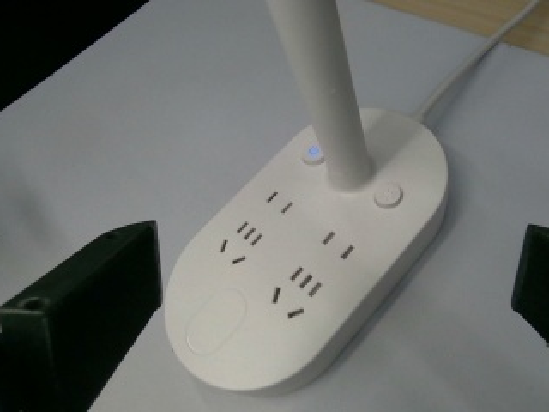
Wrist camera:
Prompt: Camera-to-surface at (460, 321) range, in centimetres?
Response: The surface at (460, 321) sits 17.6 centimeters from the camera.

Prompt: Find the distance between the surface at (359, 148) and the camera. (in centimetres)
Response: Relative to the camera, the surface at (359, 148) sits at a depth of 17.8 centimeters.

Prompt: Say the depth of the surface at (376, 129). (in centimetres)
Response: In camera coordinates, the surface at (376, 129) has a depth of 21.5 centimeters.

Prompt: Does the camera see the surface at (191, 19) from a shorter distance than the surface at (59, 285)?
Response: No

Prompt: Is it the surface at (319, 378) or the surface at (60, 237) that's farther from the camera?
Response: Ranking the surface at (319, 378) and the surface at (60, 237) by depth, the farther comes out as the surface at (60, 237).

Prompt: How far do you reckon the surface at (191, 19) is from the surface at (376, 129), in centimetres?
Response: The 3D distance between the surface at (191, 19) and the surface at (376, 129) comes to 30.1 centimeters.

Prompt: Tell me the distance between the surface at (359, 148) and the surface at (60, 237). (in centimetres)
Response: The Euclidean distance from the surface at (359, 148) to the surface at (60, 237) measures 25.3 centimeters.

